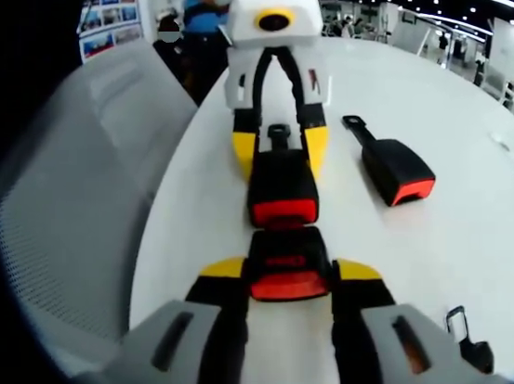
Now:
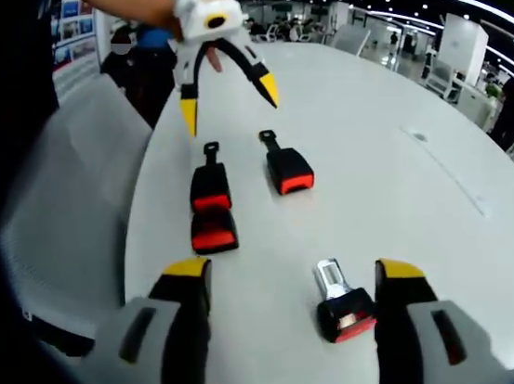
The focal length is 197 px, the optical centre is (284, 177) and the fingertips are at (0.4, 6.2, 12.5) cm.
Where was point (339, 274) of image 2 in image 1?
[465, 327]
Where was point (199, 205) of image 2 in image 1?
[264, 214]
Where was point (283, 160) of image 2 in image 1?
[391, 153]
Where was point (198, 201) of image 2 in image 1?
[262, 207]
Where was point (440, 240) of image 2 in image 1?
out of view
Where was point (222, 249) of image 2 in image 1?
[309, 297]
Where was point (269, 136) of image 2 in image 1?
[356, 123]
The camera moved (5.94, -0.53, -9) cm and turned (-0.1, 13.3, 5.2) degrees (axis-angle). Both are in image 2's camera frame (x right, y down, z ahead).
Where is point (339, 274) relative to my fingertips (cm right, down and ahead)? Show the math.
In image 1: (465, 327)
Lens distortion: too large to triangulate
Estimated depth ≈ 18.4 cm
Right of the camera ≈ 5.8 cm
Down from the camera ≈ 10.2 cm
Offset = (right, down, depth) - fingertips = (5.8, 10.2, 18.4) - (0.4, 6.2, 12.5) = (5.4, 4.0, 5.9) cm
Is that point where the fingertips would close? no
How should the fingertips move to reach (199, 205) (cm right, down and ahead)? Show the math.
In image 1: (264, 214)
Lens distortion: too large to triangulate
Estimated depth ≈ 21.7 cm
Right of the camera ≈ -10.1 cm
Down from the camera ≈ 3.3 cm
Offset = (right, down, depth) - fingertips = (-10.1, 3.3, 21.7) - (0.4, 6.2, 12.5) = (-10.5, -2.9, 9.2) cm
Is that point where the fingertips would close? no
